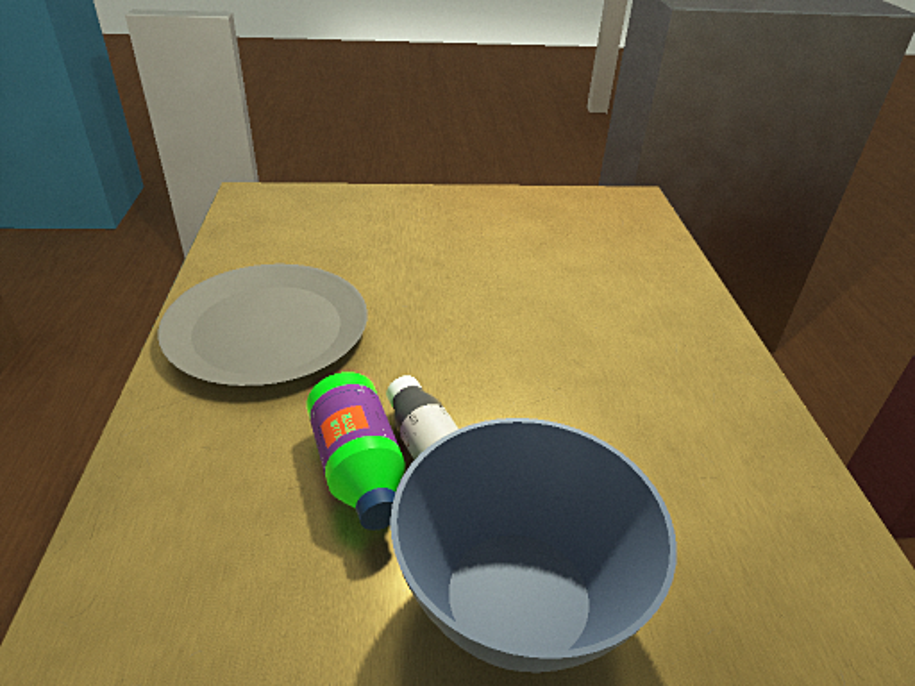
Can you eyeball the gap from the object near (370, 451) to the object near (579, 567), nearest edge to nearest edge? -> 28 millimeters
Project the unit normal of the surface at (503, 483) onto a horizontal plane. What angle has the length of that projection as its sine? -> 66 degrees
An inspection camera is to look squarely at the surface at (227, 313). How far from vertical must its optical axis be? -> 0 degrees
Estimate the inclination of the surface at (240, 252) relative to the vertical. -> 90 degrees
